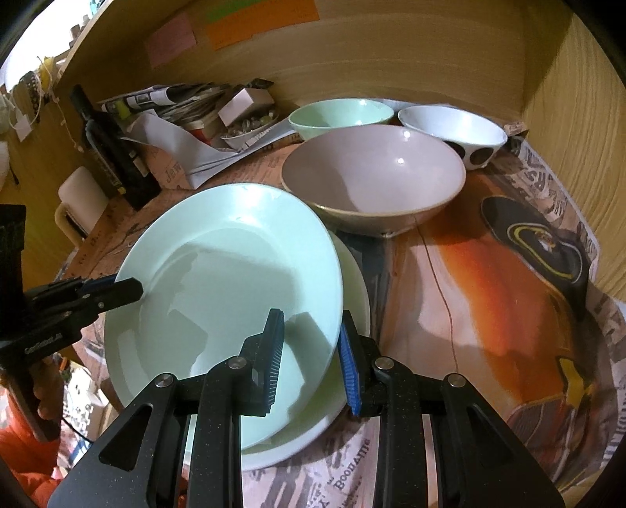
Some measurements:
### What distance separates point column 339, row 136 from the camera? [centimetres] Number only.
23.9

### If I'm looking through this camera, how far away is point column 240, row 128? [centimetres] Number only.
35.0

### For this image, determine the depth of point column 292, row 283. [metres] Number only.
0.145

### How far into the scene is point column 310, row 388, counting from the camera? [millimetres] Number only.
97

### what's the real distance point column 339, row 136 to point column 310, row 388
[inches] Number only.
9.5

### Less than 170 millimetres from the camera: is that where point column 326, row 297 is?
Yes

